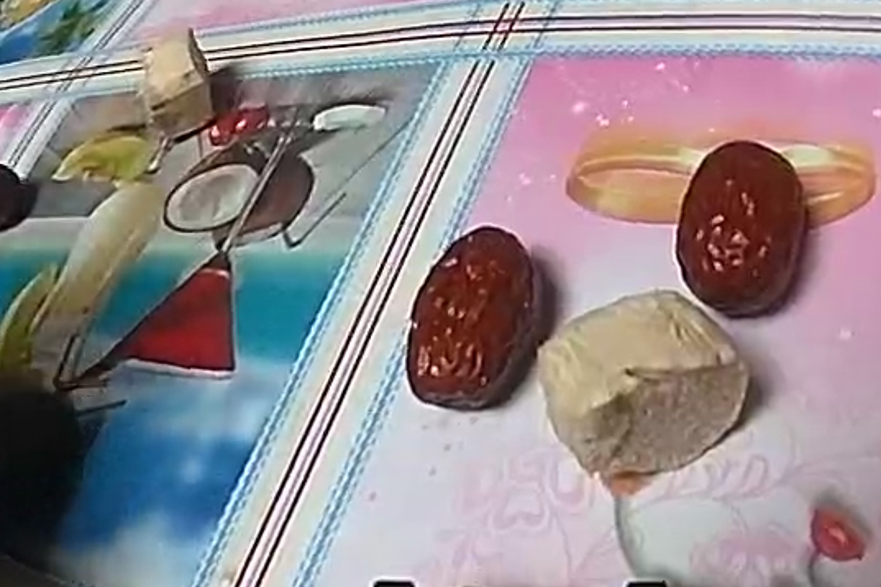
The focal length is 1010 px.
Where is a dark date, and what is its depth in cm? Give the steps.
Location: (745, 194)
Endpoints: (679, 214), (802, 242)
Size in the image = sqrt((802 - 679)**2 + (242 - 214)**2) = 126 px
Physical size ~ 1.9 cm
Distance from the camera = focal length * physical size / size in the image = 1010 * 1.9 / 126 = 15.2 cm
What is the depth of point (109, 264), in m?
0.214
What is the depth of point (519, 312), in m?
0.155
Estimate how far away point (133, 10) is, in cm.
28.8
